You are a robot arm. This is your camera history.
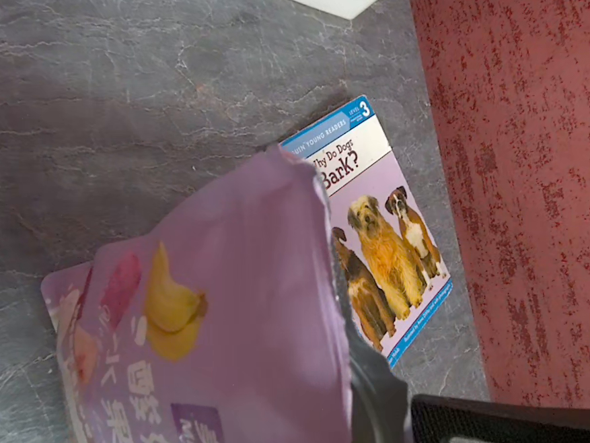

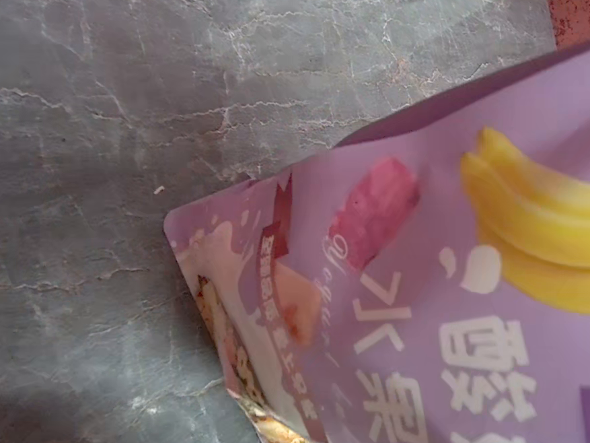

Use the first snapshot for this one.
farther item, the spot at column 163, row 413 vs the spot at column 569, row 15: the spot at column 569, row 15
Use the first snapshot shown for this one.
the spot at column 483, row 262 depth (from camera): 24.4 inches
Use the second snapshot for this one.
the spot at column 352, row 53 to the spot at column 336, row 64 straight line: 0.9 inches
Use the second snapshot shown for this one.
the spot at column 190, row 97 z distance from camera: 9.2 inches
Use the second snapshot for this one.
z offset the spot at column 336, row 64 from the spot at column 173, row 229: 4.1 inches
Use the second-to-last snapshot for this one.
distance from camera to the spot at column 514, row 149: 23.1 inches
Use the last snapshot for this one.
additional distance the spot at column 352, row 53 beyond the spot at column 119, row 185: 4.5 inches
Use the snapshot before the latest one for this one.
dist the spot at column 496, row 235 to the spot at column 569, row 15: 10.8 inches
